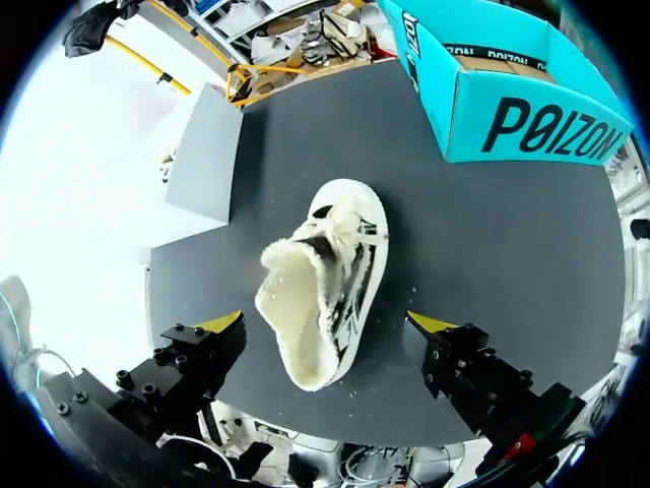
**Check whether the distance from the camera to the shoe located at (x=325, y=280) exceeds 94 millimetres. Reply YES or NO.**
YES

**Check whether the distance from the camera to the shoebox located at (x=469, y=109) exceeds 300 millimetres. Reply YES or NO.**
NO

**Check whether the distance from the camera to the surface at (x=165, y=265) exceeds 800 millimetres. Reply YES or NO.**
NO

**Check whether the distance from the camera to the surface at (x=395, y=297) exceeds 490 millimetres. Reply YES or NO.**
NO

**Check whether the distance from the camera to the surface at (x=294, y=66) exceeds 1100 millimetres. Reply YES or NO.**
YES

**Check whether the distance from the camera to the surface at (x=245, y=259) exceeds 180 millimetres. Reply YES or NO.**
YES

